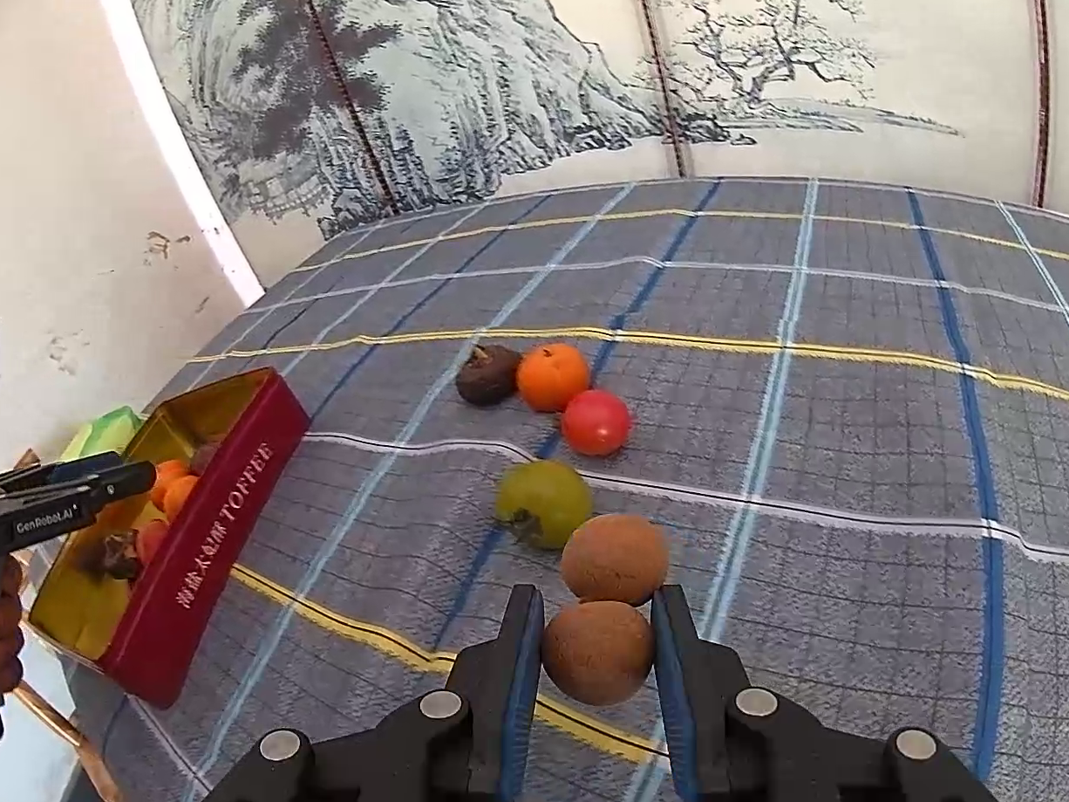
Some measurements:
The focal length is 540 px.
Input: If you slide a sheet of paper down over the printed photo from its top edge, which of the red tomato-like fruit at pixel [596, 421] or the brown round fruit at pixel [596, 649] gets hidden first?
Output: The red tomato-like fruit.
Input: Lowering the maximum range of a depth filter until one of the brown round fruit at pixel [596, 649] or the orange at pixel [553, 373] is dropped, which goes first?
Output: The orange.
